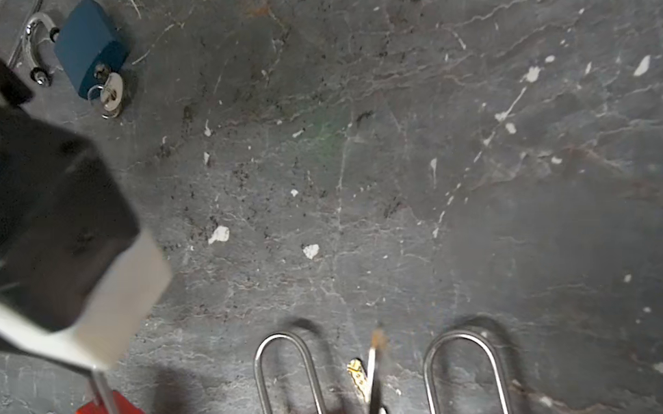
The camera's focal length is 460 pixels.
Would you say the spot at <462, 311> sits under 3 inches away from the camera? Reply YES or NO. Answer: NO
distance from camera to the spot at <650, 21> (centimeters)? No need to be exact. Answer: 17 centimeters
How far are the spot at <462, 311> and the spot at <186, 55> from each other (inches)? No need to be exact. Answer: 7 inches
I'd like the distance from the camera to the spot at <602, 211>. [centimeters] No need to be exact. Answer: 17 centimeters
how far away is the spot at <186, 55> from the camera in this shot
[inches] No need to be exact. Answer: 10 inches
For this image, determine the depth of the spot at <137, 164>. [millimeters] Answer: 267 millimeters
